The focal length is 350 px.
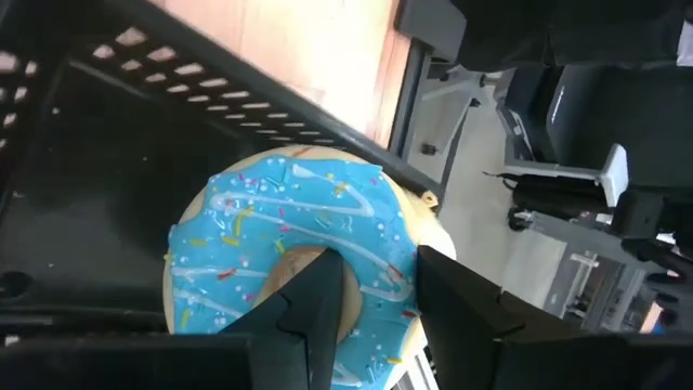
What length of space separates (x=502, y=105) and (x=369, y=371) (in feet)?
3.864

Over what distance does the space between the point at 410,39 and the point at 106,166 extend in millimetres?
161

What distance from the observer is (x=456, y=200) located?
5.993 ft

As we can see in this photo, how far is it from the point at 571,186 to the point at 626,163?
0.776 feet

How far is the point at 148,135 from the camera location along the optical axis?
0.124 metres

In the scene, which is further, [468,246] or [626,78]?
[468,246]

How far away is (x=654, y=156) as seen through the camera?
0.989m

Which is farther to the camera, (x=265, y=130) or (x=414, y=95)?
(x=414, y=95)

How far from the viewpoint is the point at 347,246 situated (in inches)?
3.75

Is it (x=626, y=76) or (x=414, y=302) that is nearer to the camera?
(x=414, y=302)

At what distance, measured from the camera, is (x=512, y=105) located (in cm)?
108.0

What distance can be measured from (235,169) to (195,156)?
0.150 feet

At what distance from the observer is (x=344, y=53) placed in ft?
0.564

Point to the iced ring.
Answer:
(386, 265)

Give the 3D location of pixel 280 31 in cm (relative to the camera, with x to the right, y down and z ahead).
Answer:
(-2.8, -7.0, 14.6)

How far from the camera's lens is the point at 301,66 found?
6.20 inches

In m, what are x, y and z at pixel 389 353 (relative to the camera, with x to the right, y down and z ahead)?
(0.011, 0.041, 0.093)

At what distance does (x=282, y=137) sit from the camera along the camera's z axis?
0.135 metres
